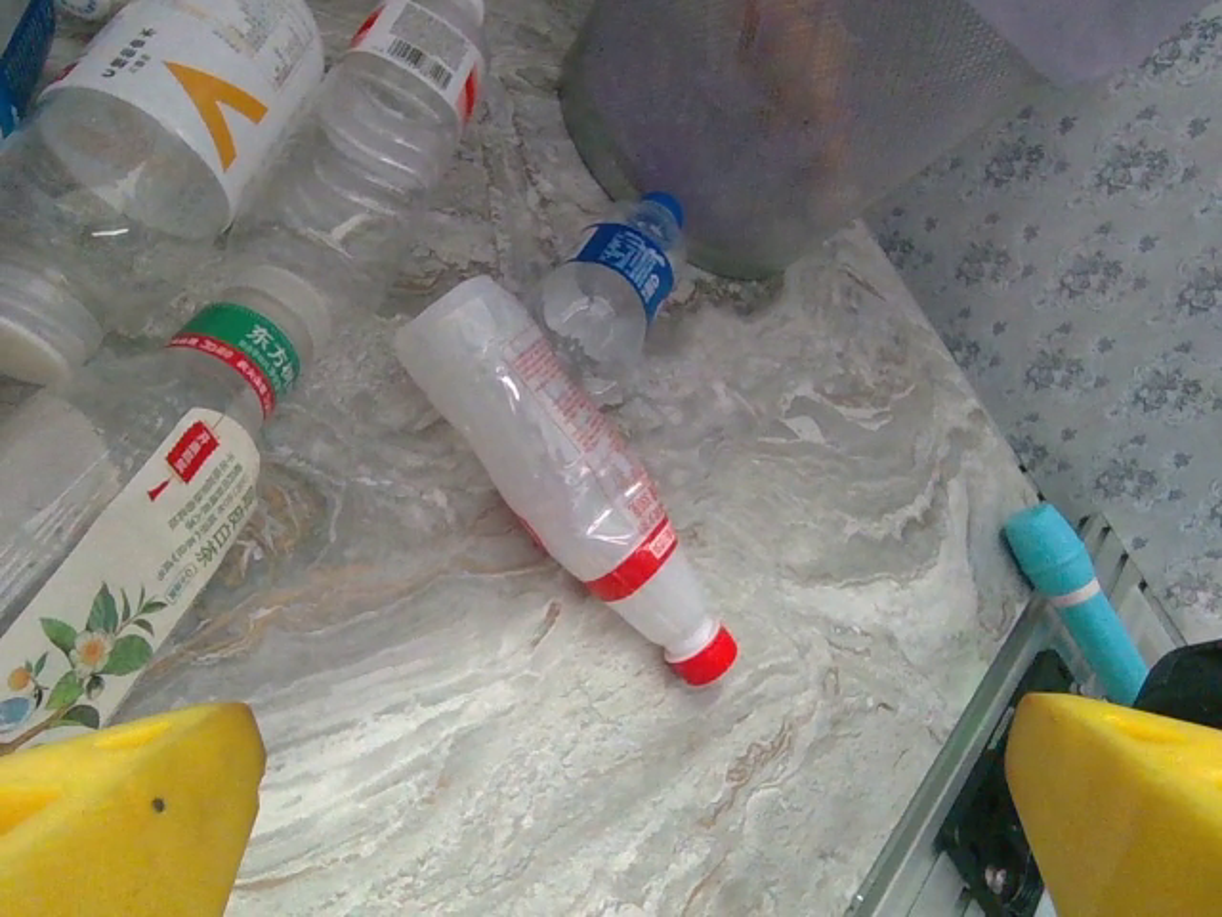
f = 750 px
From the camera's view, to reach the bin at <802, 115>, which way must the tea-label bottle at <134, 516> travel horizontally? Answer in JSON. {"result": "right"}
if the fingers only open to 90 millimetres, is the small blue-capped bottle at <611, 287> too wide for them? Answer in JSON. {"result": false}
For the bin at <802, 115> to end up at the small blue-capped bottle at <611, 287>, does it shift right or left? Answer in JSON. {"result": "left"}
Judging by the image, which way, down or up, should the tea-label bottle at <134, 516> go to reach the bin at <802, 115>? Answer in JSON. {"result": "up"}
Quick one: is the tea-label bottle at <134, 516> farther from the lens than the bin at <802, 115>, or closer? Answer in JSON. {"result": "closer"}
